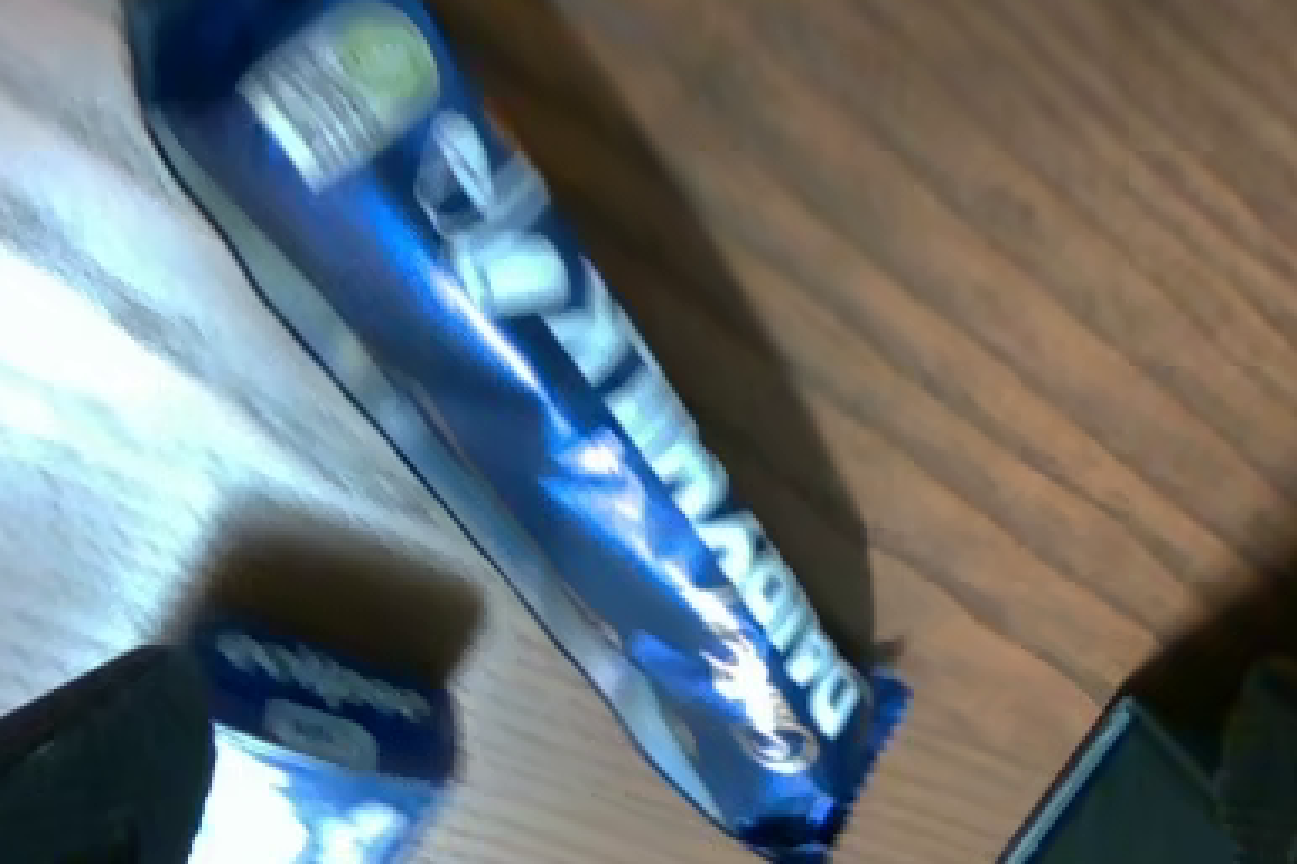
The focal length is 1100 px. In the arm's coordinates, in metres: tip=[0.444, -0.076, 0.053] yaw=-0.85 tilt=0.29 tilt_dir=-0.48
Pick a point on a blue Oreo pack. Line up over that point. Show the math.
Blue Oreo pack: pixel (351, 173)
Going straight down, the gripper lands at: (616, 513)
Error right in the image ≈ -0.026 m
Error up in the image ≈ 0.042 m
Image right, in the arm's axes = (cos(yaw), sin(yaw)) = (cos(-0.85), sin(-0.85)) = (0.660, -0.751)
Image up, in the arm's axes = (-sin(yaw), cos(yaw)) = (0.751, 0.660)
Move = error right * image right + error up * image up = -0.026 * (0.660, -0.751) + 0.042 * (0.751, 0.660) = (0.014, 0.047) m
Goal = tip + move = (0.444, -0.076) + (0.014, 0.047) = (0.458, -0.029) m
Distance to move = sqrt(0.014^2 + 0.047^2) = 0.049 m
Lined up before moving (within 0.02 m)? 0.049 >= 0.02, so no
